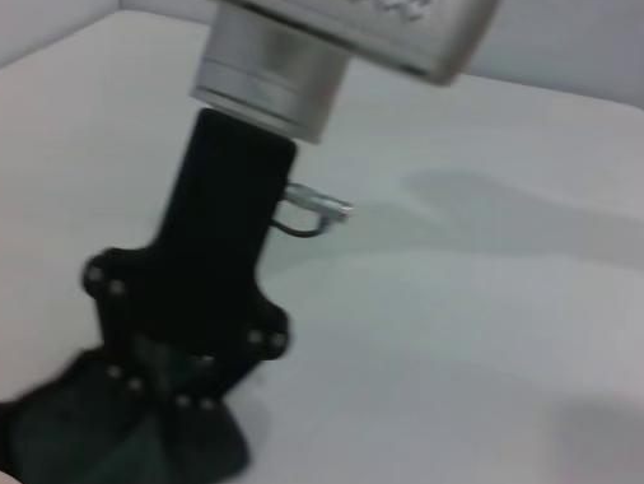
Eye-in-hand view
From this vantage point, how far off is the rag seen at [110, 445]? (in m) 0.331
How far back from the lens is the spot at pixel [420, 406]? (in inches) 15.6
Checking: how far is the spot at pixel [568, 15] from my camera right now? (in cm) 80.9
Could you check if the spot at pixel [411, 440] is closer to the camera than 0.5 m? yes
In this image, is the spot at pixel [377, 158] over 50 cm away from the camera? yes
